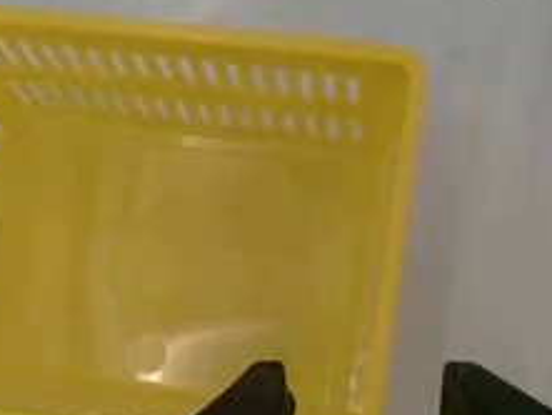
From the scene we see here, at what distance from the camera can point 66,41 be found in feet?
0.815

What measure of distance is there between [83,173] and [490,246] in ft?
0.452

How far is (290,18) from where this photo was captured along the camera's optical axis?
289 millimetres

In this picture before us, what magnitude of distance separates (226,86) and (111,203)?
0.058 metres

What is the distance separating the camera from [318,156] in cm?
27.2

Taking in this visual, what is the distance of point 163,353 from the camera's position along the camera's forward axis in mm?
258

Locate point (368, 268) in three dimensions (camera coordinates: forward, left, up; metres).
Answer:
(0.251, -0.029, -0.019)

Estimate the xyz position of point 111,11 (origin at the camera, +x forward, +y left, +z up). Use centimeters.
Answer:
(29.6, 5.9, 7.0)

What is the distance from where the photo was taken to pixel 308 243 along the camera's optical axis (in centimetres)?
26.4

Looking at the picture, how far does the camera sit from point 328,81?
0.239 meters

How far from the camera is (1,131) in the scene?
284mm

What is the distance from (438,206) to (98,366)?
12.1 centimetres

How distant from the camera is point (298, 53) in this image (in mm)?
231

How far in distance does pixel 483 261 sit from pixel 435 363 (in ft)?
0.120

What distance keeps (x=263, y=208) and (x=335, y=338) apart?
4.9 cm

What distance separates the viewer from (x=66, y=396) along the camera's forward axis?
0.802 ft

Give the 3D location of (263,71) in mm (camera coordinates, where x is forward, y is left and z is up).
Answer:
(241, 3, 39)

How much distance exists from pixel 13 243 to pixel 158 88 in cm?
7.2
